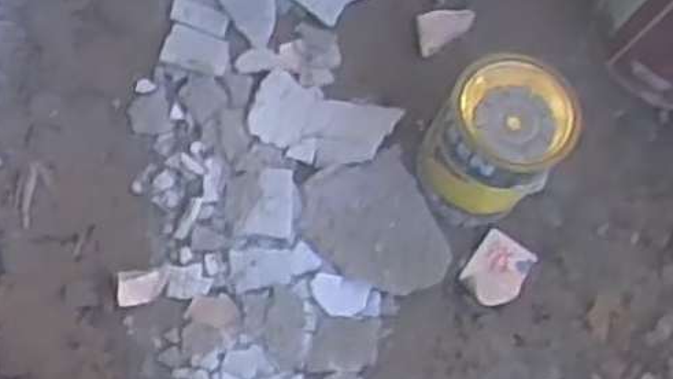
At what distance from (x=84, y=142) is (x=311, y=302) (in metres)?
0.38

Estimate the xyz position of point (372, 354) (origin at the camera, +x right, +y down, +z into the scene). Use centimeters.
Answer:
(4.6, 21.6, 127.0)

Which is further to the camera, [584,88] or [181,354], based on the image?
[584,88]

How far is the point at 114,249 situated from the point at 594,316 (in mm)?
649

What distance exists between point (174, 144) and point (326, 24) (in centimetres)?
27.9

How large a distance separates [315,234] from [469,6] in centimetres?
41.2

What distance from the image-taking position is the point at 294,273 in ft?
4.14

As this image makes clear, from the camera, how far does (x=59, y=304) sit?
1240mm

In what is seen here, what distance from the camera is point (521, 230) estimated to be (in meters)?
1.38

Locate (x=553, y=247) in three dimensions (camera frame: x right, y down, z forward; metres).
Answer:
(0.292, 0.080, 1.357)

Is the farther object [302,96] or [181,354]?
[302,96]

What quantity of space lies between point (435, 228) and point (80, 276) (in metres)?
0.48

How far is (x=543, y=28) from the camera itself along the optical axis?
1435 mm

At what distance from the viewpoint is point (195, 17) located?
135.4 centimetres

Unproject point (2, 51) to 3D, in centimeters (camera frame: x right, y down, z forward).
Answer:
(-46.2, -19.2, 130.8)

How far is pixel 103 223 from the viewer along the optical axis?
127.7 centimetres

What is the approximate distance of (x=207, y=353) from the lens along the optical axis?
4.056ft

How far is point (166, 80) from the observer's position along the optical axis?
1324 mm

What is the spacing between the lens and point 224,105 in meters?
1.33

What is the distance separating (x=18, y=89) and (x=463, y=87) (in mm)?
598
